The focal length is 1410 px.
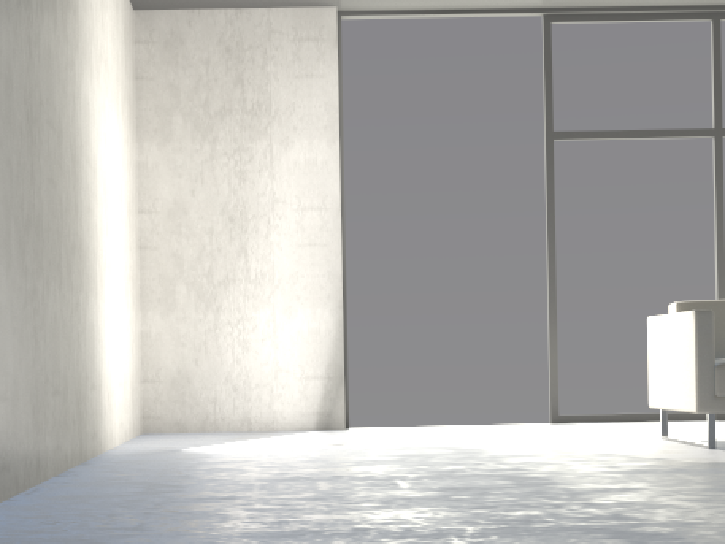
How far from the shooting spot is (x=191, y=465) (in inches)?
219

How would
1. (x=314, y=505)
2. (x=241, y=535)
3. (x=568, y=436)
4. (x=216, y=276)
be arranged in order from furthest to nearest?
(x=216, y=276), (x=568, y=436), (x=314, y=505), (x=241, y=535)

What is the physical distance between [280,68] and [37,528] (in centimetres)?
529

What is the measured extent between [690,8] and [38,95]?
16.0ft

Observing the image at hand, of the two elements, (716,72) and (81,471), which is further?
(716,72)

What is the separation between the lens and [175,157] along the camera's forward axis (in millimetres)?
8330

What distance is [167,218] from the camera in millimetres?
8305

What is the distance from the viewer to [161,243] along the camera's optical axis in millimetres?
8288

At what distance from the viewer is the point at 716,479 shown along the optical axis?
4.52 meters

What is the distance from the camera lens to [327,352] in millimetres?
8304

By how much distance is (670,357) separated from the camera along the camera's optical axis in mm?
6402

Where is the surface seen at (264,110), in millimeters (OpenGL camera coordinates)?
(-583, 950, -8371)

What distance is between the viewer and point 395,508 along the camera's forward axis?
3800 mm

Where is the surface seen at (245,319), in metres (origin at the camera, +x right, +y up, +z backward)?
(-0.69, -0.28, -8.29)

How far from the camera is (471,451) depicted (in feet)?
20.1

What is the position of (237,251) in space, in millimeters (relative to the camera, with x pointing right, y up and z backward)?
(-741, 119, -8310)

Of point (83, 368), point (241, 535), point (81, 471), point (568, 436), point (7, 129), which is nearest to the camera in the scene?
point (241, 535)

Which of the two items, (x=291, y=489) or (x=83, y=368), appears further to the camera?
(x=83, y=368)

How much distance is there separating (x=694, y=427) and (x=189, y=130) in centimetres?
336

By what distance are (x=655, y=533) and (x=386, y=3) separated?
18.7ft

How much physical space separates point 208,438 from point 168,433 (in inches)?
26.7

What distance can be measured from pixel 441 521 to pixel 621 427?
4.66 metres

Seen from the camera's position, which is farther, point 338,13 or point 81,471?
point 338,13
